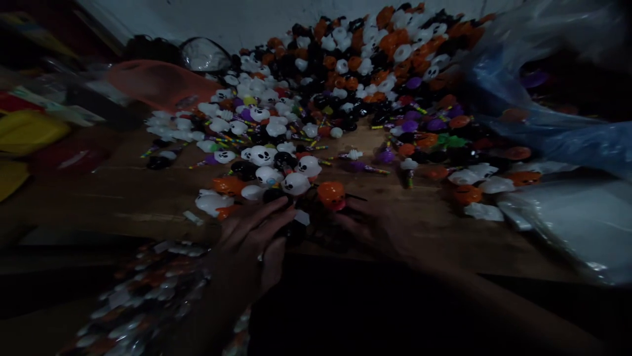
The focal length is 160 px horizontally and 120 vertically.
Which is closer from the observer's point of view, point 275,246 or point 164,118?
point 275,246

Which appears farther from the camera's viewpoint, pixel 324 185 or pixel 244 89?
pixel 244 89

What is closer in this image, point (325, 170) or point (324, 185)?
point (324, 185)

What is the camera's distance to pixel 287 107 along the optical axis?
378 millimetres

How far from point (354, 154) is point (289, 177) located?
0.189 m

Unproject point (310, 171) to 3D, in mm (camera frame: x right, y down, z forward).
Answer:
(-13, -11, 226)

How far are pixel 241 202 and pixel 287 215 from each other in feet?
0.371

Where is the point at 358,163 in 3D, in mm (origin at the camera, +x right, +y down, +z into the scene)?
(81, -37, 320)

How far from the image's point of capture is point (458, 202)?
28.2 centimetres

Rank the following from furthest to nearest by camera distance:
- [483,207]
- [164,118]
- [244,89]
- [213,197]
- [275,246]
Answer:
[164,118] → [244,89] → [483,207] → [213,197] → [275,246]

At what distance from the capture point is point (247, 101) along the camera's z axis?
0.381 meters

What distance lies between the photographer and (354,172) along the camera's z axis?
1.098ft

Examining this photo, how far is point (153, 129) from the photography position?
43.1 cm

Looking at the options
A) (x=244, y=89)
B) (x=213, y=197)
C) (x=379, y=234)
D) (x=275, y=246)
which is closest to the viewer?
(x=275, y=246)

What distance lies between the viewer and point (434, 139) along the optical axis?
0.336 metres

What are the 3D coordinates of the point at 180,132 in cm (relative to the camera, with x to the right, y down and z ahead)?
(-33.5, -14.0, 37.2)

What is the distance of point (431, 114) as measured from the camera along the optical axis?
1.235 feet

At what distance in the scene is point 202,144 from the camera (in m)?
0.379

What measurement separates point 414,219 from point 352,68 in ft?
1.763

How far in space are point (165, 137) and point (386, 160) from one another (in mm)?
572

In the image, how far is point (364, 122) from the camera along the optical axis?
416mm

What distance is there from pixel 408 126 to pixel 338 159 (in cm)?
18.3

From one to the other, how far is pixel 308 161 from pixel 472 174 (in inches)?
11.70
